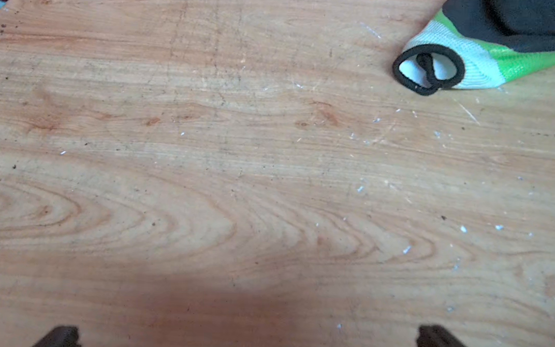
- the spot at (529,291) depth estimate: 17.8 centimeters
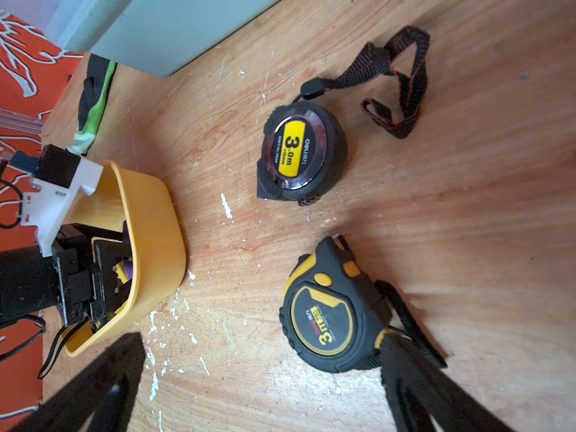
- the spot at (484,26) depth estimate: 14.2 centimeters
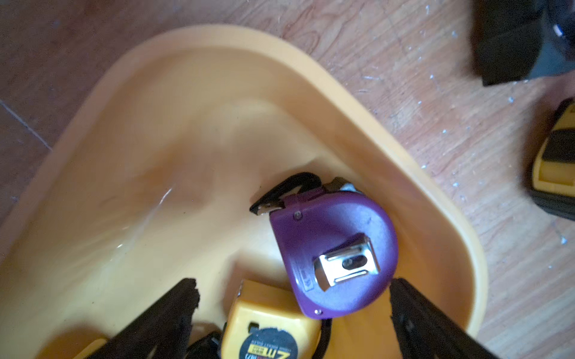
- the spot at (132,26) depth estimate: 11.4 centimeters
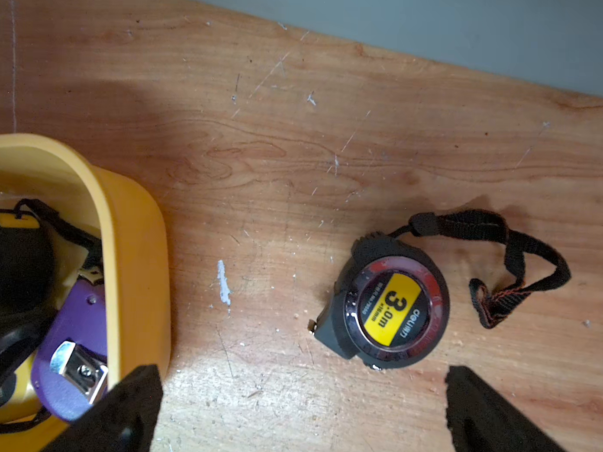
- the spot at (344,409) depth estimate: 18.5 centimeters
